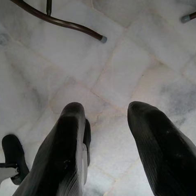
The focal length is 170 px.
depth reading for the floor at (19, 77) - 65.4 centimeters.
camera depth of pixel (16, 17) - 66.8 centimeters.
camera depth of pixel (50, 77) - 65.4 centimeters.
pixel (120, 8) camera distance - 67.3 centimeters.
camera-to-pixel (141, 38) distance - 66.5 centimeters.
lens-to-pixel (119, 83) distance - 65.3 centimeters.
